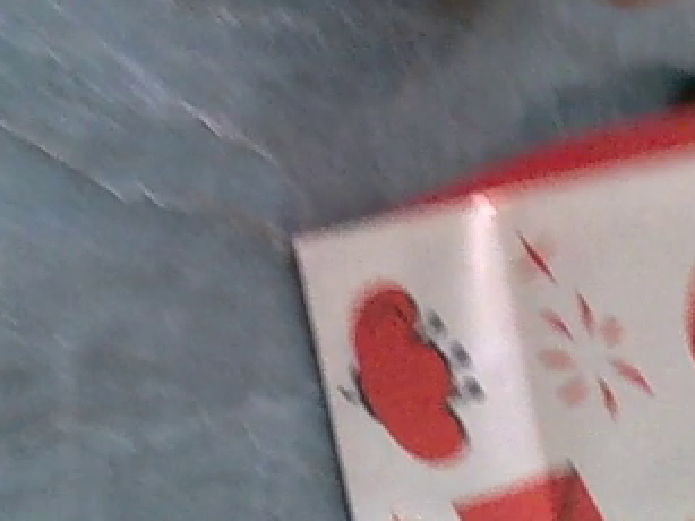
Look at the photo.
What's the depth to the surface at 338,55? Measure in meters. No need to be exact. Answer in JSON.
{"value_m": 0.22}

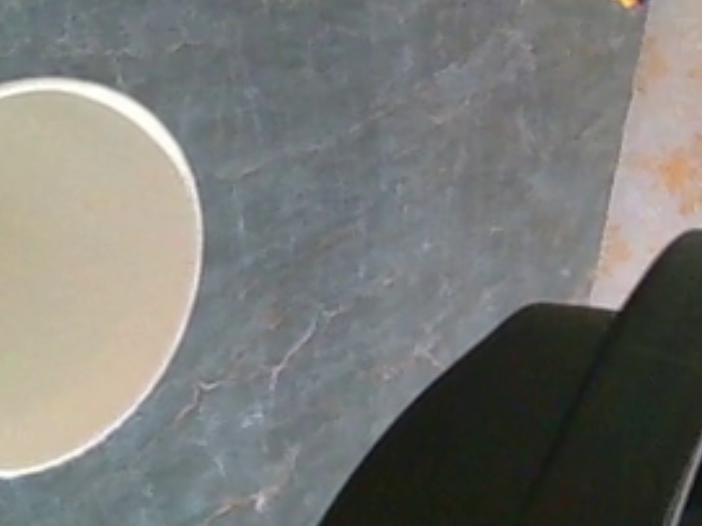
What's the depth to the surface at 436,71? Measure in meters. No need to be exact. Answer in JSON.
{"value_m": 0.51}

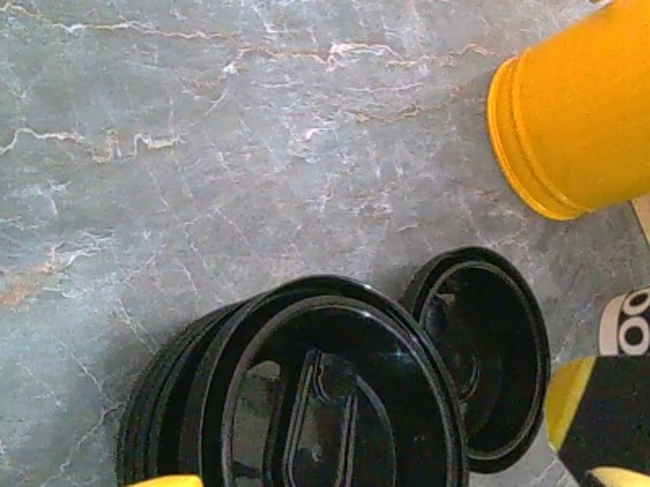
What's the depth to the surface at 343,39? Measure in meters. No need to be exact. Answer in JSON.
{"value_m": 0.28}

